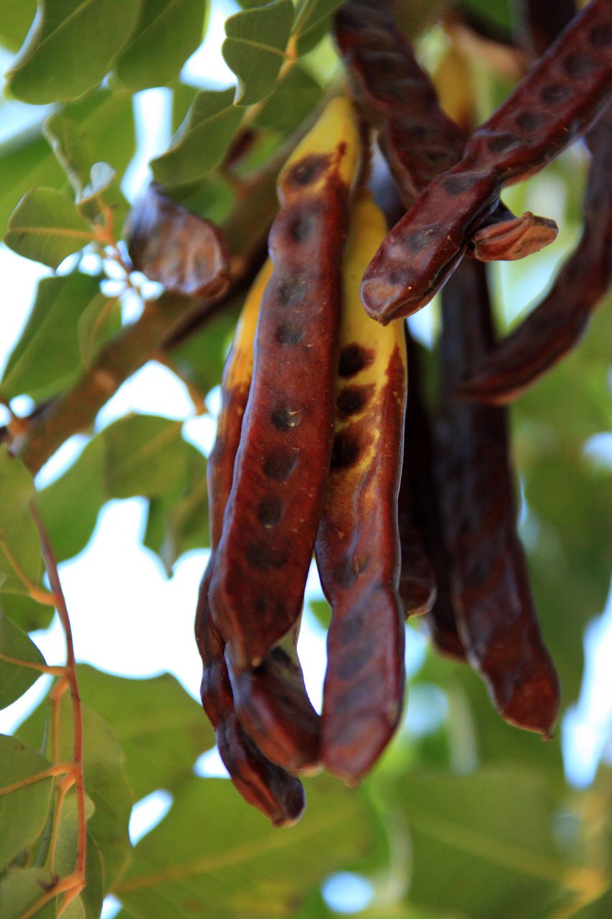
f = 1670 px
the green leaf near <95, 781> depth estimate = 16.8 inches
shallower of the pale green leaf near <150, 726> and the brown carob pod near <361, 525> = The brown carob pod
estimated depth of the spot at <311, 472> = 14.8 inches
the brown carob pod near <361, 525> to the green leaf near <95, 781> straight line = 4.2 inches
